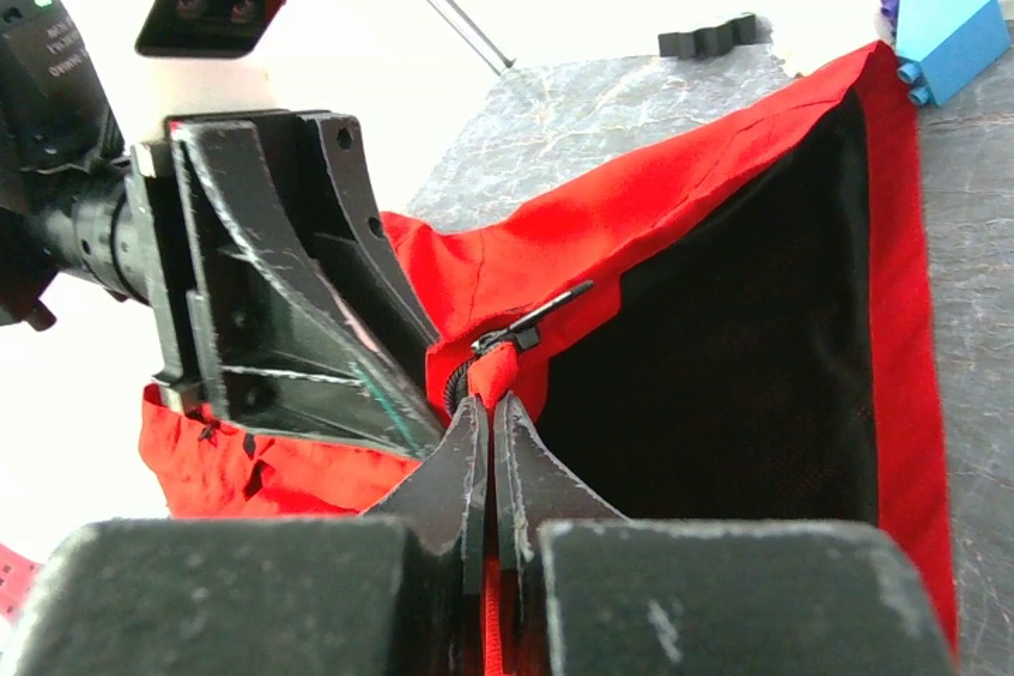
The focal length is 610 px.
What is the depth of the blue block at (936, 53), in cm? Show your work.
Physical size ≈ 4.8 cm
Opposite edges: (896, 53), (1003, 53)
Apparent size = 1003 - 896 = 107 px
Distance from the camera = focal length × physical size / apparent size = 610 × 4.8 / 107 = 27.4 cm
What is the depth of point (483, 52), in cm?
82.9
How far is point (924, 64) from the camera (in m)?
0.284
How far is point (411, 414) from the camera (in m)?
0.182
